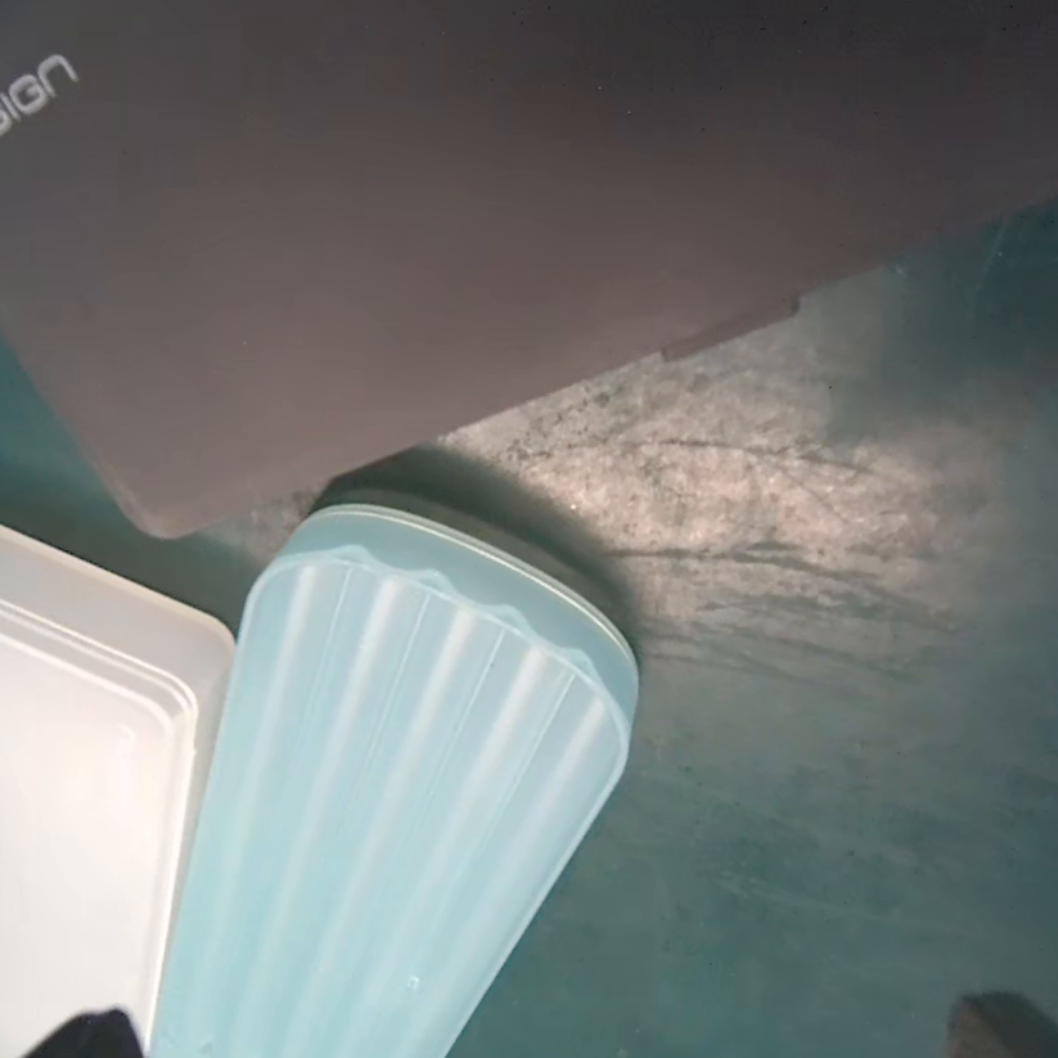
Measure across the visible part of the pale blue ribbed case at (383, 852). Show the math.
Physical size: about 7.2 cm
Edges: (211, 770), (527, 921)
Size in the image = sqrt((527 - 211)^2 + (921 - 770)^2) = 350 px
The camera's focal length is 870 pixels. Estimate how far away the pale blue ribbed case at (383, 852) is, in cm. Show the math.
Distance from the camera = focal length * physical size / size in the image = 870 * 7.2 / 350 = 17.9 cm
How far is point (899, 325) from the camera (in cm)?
12.9
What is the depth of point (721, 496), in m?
0.15
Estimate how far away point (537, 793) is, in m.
0.16
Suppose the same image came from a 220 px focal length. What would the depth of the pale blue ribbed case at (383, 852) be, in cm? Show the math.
Distance from the camera = focal length * physical size / size in the image = 220 * 7.2 / 350 = 4.5 cm
